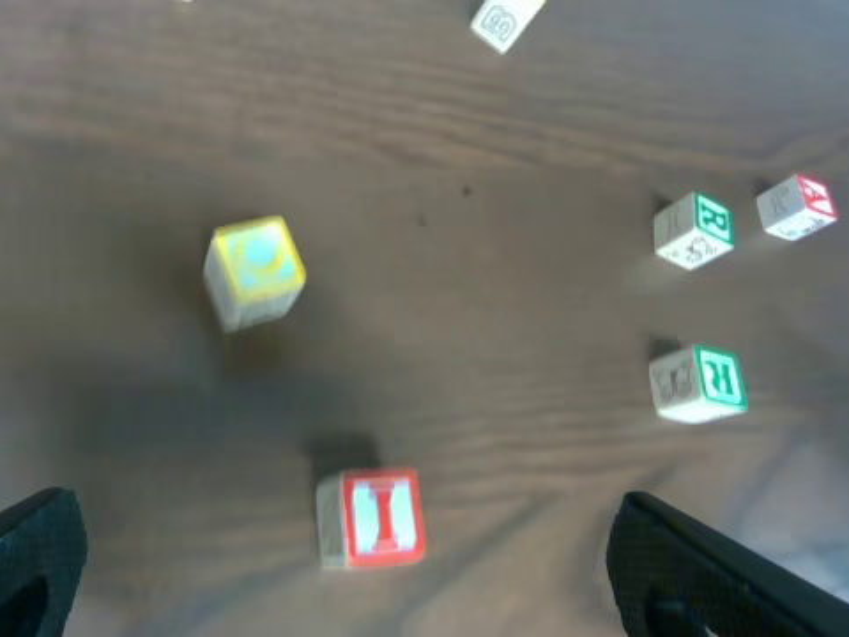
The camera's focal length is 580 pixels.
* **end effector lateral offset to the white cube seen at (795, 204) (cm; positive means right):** 30.4
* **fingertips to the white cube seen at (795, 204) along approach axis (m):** 0.306
